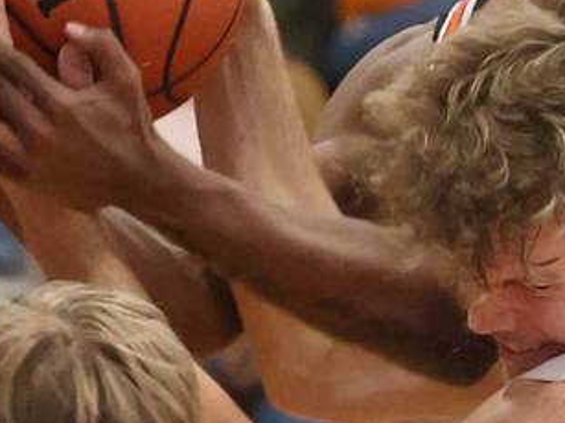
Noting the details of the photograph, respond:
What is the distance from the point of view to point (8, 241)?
12289 millimetres

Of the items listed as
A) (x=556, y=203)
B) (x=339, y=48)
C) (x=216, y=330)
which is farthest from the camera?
(x=339, y=48)

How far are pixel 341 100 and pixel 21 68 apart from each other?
4.92ft

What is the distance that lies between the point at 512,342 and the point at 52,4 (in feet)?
2.03

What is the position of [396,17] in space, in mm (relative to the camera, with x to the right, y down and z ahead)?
(296, -504, 12809)

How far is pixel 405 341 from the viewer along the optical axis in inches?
225

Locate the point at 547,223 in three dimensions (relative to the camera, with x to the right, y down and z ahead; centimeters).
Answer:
(26, 1, 484)

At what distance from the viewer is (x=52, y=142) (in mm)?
5111

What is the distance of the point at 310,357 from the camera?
585cm

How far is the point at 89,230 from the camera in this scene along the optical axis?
5.29 metres

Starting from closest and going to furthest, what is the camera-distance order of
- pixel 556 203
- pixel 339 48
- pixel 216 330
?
1. pixel 556 203
2. pixel 216 330
3. pixel 339 48

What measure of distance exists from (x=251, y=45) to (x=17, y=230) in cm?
55

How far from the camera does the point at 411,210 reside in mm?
5027

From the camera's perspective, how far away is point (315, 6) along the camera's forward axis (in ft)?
44.2

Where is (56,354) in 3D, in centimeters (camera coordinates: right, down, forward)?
(-20, 13, 436)

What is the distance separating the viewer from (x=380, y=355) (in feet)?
18.8

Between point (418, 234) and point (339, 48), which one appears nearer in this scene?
point (418, 234)

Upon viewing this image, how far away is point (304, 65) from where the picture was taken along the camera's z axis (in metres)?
13.0

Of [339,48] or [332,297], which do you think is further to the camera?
[339,48]

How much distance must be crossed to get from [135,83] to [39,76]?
0.44 feet

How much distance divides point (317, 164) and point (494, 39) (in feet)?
4.49

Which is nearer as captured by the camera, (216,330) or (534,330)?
(534,330)

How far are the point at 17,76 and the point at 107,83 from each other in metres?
0.12
